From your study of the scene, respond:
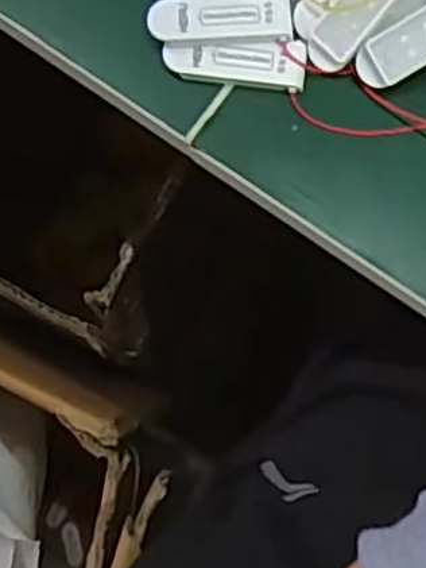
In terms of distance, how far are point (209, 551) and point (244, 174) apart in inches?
7.95

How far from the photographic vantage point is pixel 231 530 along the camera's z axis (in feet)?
1.437

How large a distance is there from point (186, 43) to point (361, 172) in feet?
0.287

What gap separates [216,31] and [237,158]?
2.03 inches

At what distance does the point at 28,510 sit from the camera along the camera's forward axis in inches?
28.46

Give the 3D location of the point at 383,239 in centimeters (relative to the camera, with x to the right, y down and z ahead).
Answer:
(6.8, -1.8, 34.1)

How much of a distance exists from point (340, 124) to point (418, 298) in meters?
0.077

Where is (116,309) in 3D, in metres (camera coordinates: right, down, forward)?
(-0.060, 0.016, 0.550)

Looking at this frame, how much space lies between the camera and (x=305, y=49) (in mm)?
347

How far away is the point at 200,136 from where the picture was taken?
34.9cm

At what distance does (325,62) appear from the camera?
1.131 feet

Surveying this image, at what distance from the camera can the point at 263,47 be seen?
0.347 meters

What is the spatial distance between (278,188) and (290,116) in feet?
0.099

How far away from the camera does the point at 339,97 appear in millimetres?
348

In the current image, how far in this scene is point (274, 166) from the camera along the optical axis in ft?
1.136

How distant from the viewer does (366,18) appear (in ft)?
1.087

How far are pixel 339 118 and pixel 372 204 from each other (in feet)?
0.124

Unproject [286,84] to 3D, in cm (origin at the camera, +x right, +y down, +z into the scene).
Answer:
(3.0, -8.0, 34.6)
